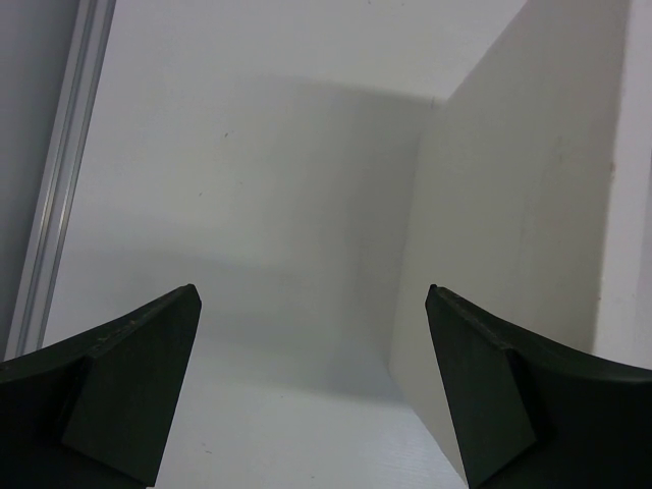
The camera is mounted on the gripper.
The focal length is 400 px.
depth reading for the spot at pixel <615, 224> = 12.5 centimeters
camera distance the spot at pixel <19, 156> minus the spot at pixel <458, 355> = 29.4 centimeters
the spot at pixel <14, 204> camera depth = 40.8 centimeters
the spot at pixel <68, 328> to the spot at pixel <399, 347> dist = 31.7 centimeters
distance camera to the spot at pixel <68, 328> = 38.2 centimeters
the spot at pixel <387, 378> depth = 39.1 centimeters
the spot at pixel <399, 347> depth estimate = 36.4 centimeters
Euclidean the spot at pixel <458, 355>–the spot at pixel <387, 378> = 29.5 centimeters
